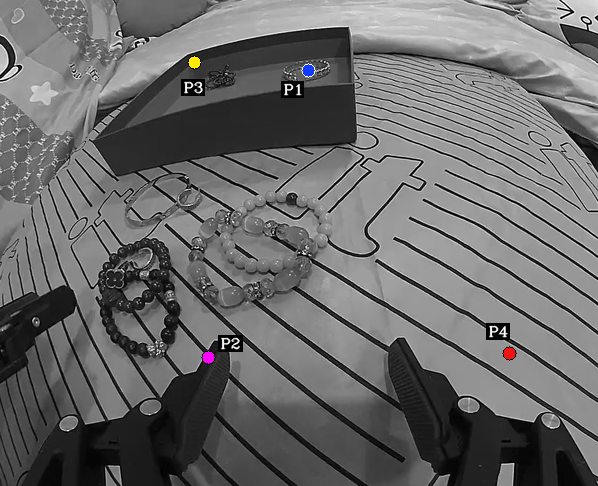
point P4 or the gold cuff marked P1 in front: point P4
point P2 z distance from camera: 102 mm
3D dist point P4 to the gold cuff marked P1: 370 mm
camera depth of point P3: 381 mm
